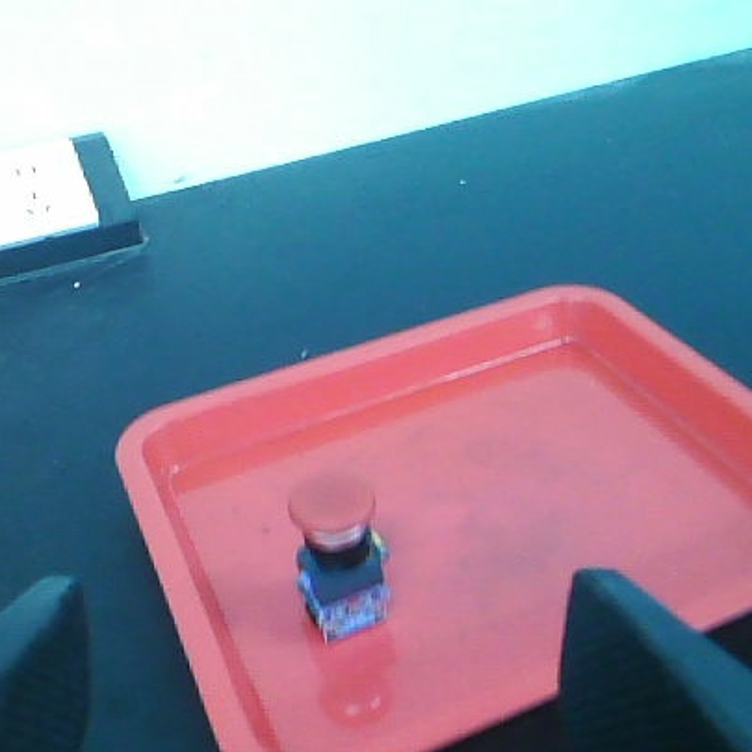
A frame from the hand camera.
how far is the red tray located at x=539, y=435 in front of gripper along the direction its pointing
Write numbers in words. thirty-nine centimetres
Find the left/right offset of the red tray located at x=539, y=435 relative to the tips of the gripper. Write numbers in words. right thirteen centimetres
